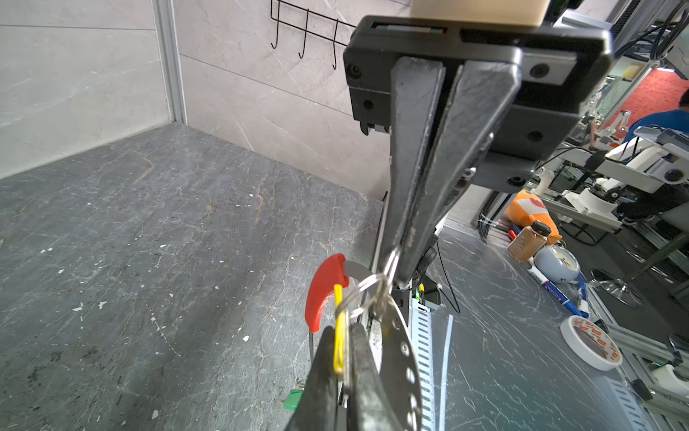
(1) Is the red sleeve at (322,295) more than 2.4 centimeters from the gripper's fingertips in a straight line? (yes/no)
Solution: yes
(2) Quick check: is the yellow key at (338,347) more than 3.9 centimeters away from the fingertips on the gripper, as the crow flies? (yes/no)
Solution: no
